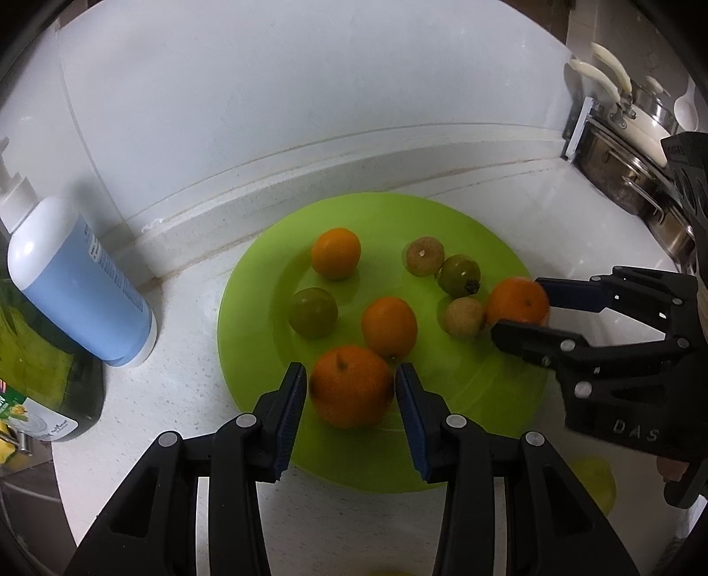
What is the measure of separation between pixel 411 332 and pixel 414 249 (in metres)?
0.064

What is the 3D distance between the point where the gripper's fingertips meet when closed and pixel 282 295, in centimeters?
7.5

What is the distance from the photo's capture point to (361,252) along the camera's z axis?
0.204m

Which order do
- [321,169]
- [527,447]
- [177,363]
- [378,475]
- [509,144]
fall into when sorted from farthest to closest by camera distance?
[509,144] → [321,169] → [177,363] → [378,475] → [527,447]

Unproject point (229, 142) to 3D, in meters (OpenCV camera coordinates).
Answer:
(-0.091, -0.119, 0.165)

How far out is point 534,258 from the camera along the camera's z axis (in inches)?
8.36

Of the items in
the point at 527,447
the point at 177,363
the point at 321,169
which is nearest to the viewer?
the point at 527,447

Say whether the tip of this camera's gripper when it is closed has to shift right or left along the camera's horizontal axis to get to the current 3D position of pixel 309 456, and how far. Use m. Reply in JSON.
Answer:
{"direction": "left", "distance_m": 0.019}

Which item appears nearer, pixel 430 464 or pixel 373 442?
pixel 430 464

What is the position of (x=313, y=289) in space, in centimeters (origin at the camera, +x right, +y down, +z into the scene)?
(-2.2, -0.7, 15.8)

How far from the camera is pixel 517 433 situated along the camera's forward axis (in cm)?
11.4

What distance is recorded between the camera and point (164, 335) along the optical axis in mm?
170

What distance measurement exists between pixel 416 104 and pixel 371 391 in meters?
0.260

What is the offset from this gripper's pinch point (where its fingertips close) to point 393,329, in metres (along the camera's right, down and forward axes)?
(0.023, -0.020, 0.009)

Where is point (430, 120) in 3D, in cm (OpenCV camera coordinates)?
(8.5, -19.2, 23.4)

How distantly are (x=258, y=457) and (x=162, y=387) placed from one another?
0.441ft

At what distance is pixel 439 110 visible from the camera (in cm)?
22.6

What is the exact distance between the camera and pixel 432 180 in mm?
277

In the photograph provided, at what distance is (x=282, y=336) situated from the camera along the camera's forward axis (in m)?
0.160

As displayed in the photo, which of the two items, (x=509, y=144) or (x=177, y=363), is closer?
(x=177, y=363)

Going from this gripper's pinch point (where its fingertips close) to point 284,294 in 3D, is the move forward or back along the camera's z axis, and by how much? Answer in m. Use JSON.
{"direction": "forward", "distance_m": 0.047}

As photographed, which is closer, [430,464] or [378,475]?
[430,464]

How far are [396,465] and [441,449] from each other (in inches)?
2.38

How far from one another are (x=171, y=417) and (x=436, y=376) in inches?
6.72

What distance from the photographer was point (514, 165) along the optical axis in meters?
0.325

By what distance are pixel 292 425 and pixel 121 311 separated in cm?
13.5

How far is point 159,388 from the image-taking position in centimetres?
14.7
